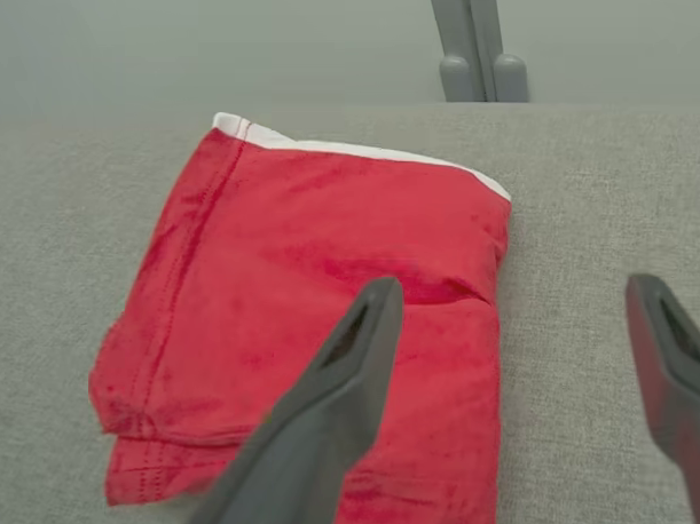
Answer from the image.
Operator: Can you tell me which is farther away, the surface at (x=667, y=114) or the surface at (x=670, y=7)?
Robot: The surface at (x=670, y=7).
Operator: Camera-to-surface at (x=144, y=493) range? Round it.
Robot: 0.22 meters.
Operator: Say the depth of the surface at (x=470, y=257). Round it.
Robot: 0.24 meters.
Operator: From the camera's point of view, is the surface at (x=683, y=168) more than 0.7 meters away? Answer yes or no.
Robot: No.
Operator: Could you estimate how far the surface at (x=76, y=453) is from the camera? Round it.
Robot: 0.29 meters.
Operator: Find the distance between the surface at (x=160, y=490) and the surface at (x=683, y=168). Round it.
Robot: 0.29 meters.
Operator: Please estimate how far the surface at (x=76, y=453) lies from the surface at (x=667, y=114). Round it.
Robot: 0.37 meters.
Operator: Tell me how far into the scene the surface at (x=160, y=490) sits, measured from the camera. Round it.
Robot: 0.22 meters.
